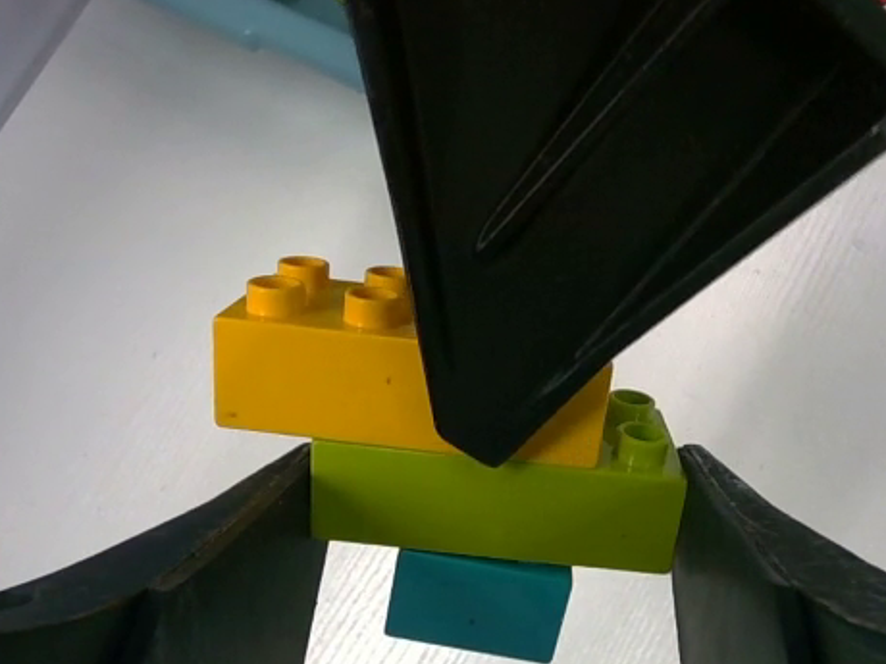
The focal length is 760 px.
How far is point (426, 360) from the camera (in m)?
0.11
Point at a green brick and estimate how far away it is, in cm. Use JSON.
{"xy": [488, 507], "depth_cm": 12.8}
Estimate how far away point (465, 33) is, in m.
0.09
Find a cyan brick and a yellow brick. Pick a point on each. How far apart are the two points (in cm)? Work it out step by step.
Cyan brick: at (474, 603), depth: about 13.5 cm
Yellow brick: at (314, 368), depth: about 12.1 cm
Offset in the image plane: about 4.9 cm
Depth offset = 13.5 - 12.1 = 1.4 cm
Total distance = sqrt(offset in the image plane^2 + depth offset^2) = sqrt(4.9^2 + 1.4^2) = 5.1 cm
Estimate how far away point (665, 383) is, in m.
0.35
